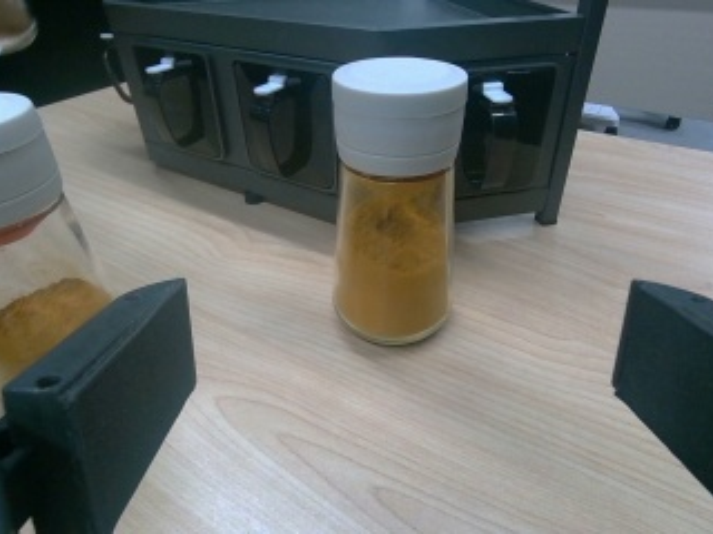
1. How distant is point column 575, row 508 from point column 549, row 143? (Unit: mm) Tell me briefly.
About 228 mm, straight-line.
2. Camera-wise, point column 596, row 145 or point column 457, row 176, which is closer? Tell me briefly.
Going with point column 457, row 176.
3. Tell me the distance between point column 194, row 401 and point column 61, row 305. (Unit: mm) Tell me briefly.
Somewhere around 77 mm.
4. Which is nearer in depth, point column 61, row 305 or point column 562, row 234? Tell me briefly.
Point column 61, row 305 is closer.
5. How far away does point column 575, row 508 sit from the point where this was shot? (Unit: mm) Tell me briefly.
I'd estimate 193 mm.
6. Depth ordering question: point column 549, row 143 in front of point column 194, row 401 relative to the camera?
No.
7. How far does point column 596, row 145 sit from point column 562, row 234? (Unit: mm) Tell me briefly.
roughly 198 mm
